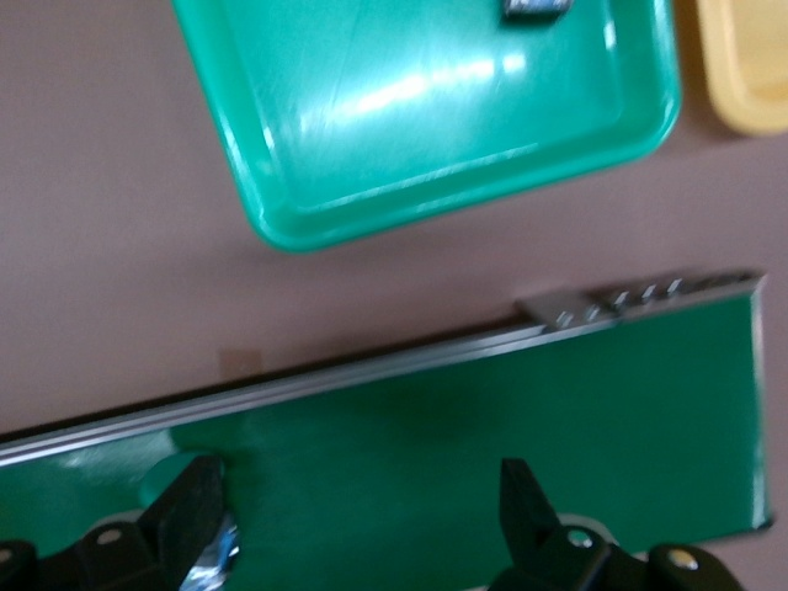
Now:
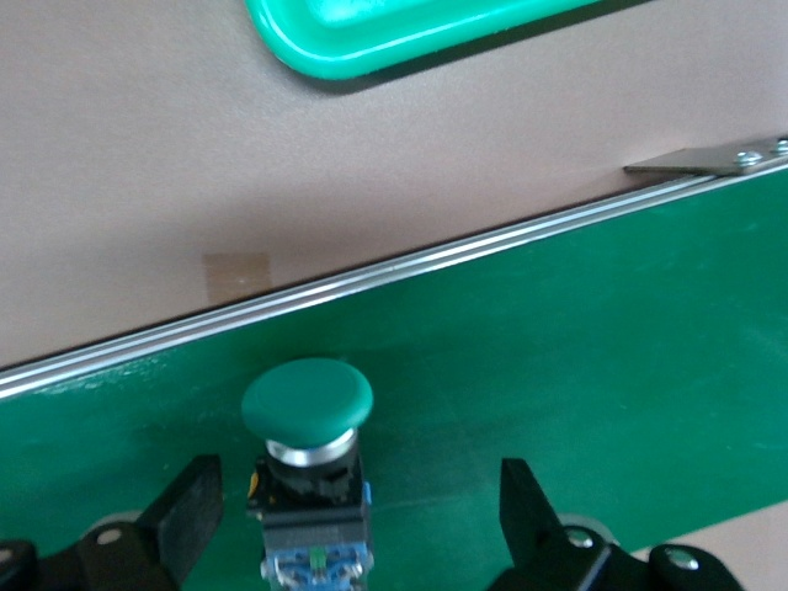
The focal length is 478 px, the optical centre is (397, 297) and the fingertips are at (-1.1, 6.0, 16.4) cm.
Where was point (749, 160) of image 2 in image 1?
[566, 319]
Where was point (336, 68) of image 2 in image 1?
[299, 243]
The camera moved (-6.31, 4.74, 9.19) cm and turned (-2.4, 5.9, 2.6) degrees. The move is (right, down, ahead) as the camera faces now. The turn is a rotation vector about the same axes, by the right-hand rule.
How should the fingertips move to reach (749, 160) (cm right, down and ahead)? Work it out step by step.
Same point in image 1: (566, 319)
Lens distortion: small
With the camera's turn undone = (566, 319) rotated by (2.4, -5.9, -2.6) degrees = (513, 292)
Shift in x = 513 − 749 = -236 px
Pixels from centre = 513 − 397 = 116 px
Depth = (focal length × move right − pixels from centre × move ahead) / shift = (478 × (-6.31) − 116 × 9.19) / (-236) = (-3016.18 − 1066.04) / (-236) = -4082.22 / (-236) = 17.3 cm
Right of the camera ≈ 12.9 cm
Down from the camera ≈ -5.0 cm
Offset = (right, down, depth) − fingertips = (12.9, -5.0, 17.3) − (-1.1, 6.0, 16.4) = (14.0, -11.0, 0.9) cm
Between the fingers? no
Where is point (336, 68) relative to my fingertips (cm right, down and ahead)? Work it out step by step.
Same point in image 1: (299, 243)
Lens distortion: small
With the camera's turn undone = (299, 243) rotated by (2.4, -5.9, -2.6) degrees = (243, 227)
Shift in y = 227 − 68 = 159 px
Pixels from centre = 227 − 297 = -70 px
Depth = (focal length × move down − pixels from centre × move ahead) / shift = (478 × 4.74 − (-70) × 9.19) / 159 = (2265.72 − (-643.3)) / 159 = 2909.02 / 159 = 18.3 cm
Right of the camera = (x − centre x) × depth / focal length = (336 − 397) × 18.3 / 478 = -2.3 cm
Down from the camera = (y − centre y) × depth / focal length = (68 − 297) × 18.3 / 478 = -8.8 cm
Offset = (right, down, depth) − fingertips = (-2.3, -8.8, 18.3) − (-1.1, 6.0, 16.4) = (-1.2, -14.8, 1.9) cm
Between the fingers? no
